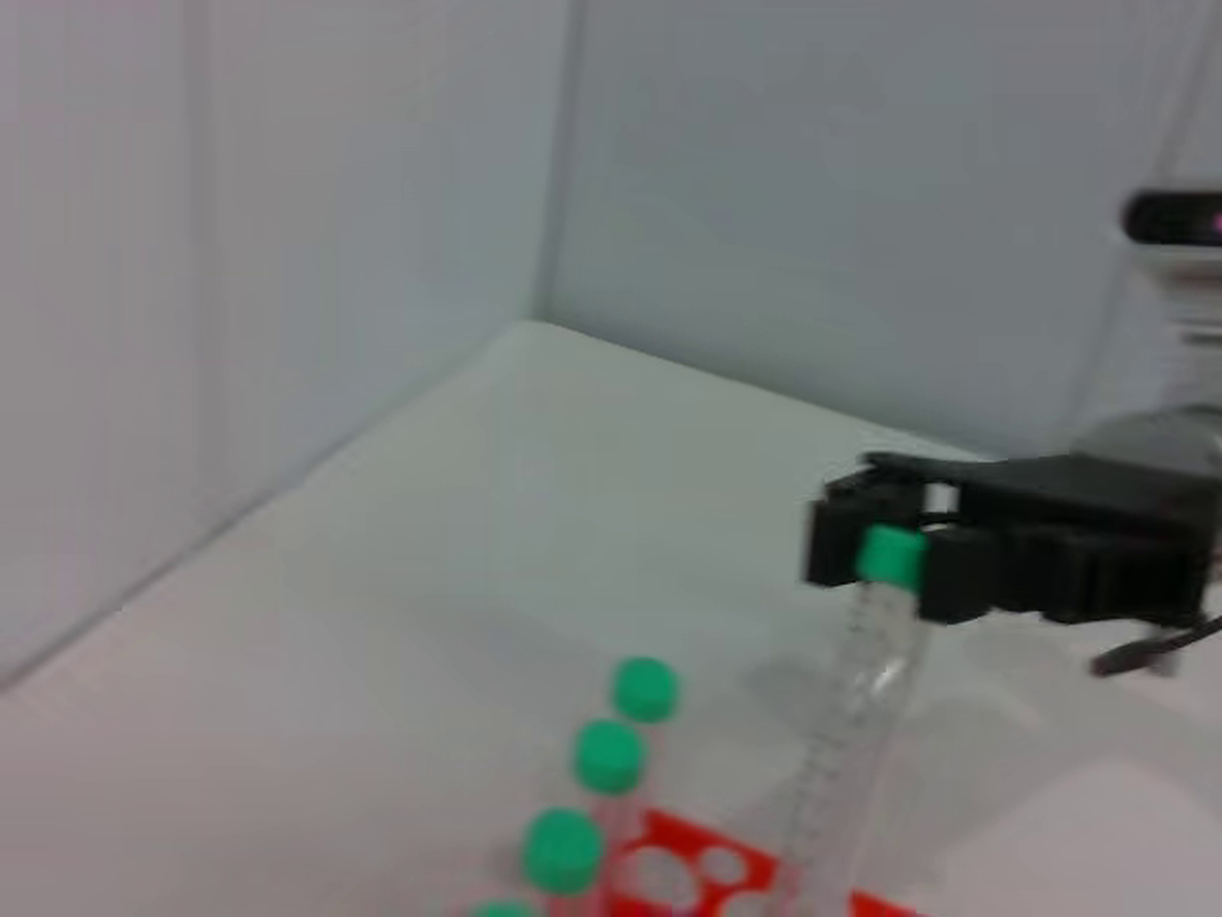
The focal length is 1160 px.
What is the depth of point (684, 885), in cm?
38.2
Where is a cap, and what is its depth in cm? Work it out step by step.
Location: (562, 854)
Endpoints: (526, 843), (601, 860)
Apparent size = sqrt((601 - 526)^2 + (860 - 843)^2) = 77 px
True size ≈ 2.0 cm
Depth = focal length * true size / apparent size = 1160 * 2.0 / 77 = 30.1 cm
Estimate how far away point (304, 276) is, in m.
0.575
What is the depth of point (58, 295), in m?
0.429
